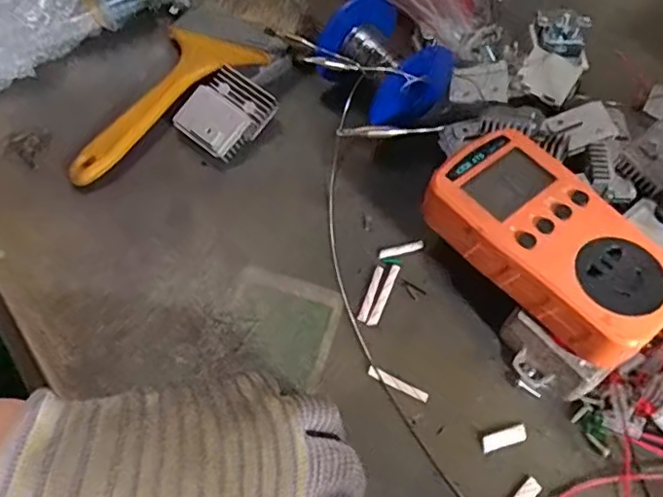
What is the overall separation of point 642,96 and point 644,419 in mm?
239

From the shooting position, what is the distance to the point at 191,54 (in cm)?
41.0

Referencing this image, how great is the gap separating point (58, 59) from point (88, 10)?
0.134ft

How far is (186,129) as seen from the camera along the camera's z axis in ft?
1.222

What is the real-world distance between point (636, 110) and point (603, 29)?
90 mm

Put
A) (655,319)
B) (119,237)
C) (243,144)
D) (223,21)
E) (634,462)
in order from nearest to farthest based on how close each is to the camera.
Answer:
1. (655,319)
2. (634,462)
3. (119,237)
4. (243,144)
5. (223,21)

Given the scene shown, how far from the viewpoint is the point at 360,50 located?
0.384 m

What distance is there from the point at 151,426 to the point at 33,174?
21.6 cm

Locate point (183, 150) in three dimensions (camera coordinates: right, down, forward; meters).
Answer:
(-0.094, -0.062, 0.375)

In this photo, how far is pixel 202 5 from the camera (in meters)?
0.436

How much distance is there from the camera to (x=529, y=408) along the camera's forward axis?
315 millimetres

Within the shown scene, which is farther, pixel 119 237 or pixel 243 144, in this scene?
pixel 243 144

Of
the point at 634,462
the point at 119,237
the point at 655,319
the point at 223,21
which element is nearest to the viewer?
the point at 655,319

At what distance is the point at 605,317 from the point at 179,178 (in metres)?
0.249

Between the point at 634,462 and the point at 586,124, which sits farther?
the point at 586,124

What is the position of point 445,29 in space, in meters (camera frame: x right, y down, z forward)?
(0.079, -0.152, 0.415)

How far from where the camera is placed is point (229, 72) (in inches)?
15.27

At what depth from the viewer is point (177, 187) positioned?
363mm

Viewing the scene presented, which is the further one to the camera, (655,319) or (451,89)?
(451,89)

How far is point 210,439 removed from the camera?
222 millimetres

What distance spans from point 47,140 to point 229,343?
18.6cm

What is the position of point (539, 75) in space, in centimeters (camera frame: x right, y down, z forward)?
(13.8, -11.5, 39.9)

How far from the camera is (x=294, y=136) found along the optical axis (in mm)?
390
